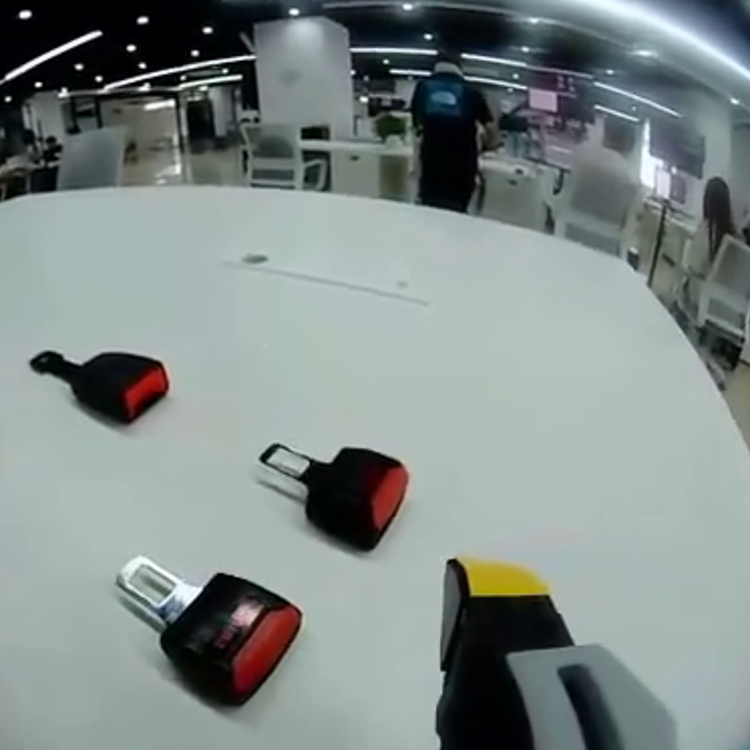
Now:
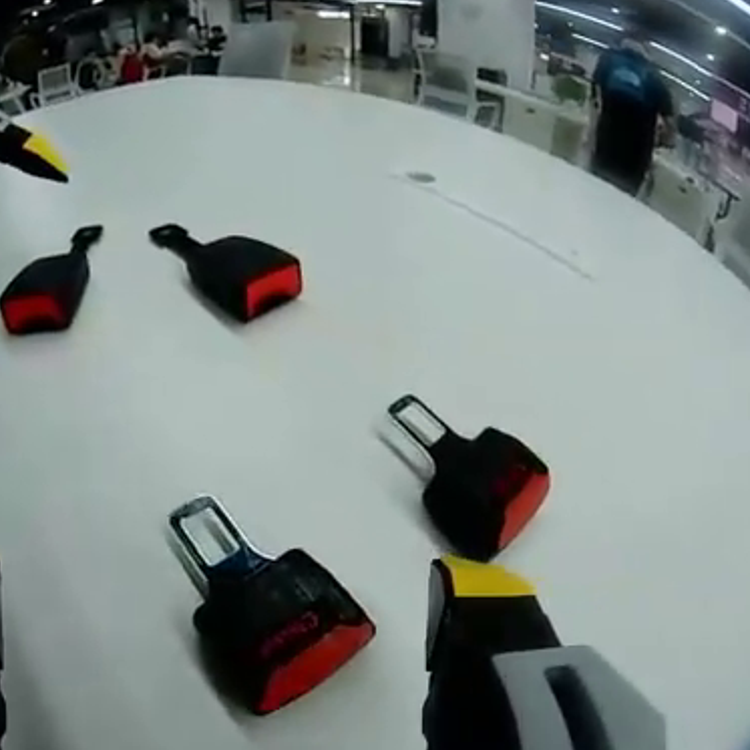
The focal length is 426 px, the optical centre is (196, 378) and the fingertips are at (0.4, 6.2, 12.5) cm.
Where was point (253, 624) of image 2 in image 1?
[205, 632]
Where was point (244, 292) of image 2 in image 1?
[123, 398]
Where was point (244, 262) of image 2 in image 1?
[118, 374]
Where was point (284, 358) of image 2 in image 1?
[167, 444]
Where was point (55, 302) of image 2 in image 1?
out of view
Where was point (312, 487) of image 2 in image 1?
[216, 530]
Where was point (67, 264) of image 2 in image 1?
out of view
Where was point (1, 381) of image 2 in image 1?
out of view
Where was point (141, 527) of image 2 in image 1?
[92, 594]
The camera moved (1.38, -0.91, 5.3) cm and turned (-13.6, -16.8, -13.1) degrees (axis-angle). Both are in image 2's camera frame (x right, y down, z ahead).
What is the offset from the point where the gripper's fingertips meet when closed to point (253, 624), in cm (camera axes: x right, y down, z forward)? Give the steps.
Match in image 1: (205, 632)
Lens distortion: noticeable, but triangulation still works here
Corrected for the turn = (205, 632) rotated by (13.6, 16.8, 13.1) degrees = (282, 525)
Shift in y = 525 - 624 = -99 px
Pixels from centre = 525 - 378 = 147 px
Depth = (focal length · move down - pixels from centre · move ahead) / shift = (426 · (-0.91) - 147 · 5.3) / (-99) = (-387.66 - 779.1) / (-99) = -1166.76 / (-99) = 11.8 cm
Right of the camera ≈ 1.8 cm
Down from the camera ≈ 7.8 cm
From the fingertips = (right, down, depth) - fingertips = (1.8, 7.8, 11.8) - (0.4, 6.2, 12.5) = (1.4, 1.6, -0.7) cm
Would the fingertips close on that exact spot? maybe
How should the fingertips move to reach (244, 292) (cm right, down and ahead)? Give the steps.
Match in image 1: (123, 398)
Lens distortion: too large to triangulate
Depth by eye ≈ 24.6 cm
Right of the camera = (x - centre x) · depth / focal length = (244 - 196) · 24.6 / 426 = 2.8 cm
Down from the camera = (y - centre y) · depth / focal length = (292 - 378) · 24.6 / 426 = -5.0 cm
From the fingertips = (right, down, depth) - fingertips = (2.8, -5.0, 24.6) - (0.4, 6.2, 12.5) = (2.4, -11.2, 12.1) cm
Would the fingertips close on that exact spot? no
